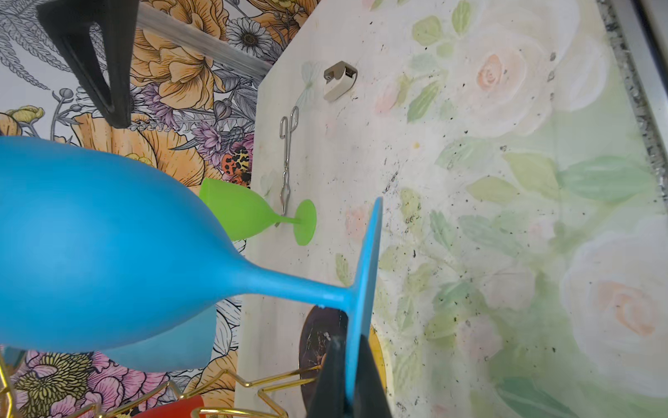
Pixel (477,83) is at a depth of 26.1 cm.
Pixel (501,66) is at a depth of 24.4 cm.
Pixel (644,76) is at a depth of 16.8 cm.
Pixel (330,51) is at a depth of 50.1 cm.
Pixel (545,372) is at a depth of 19.6 cm.
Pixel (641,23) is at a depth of 17.1 cm.
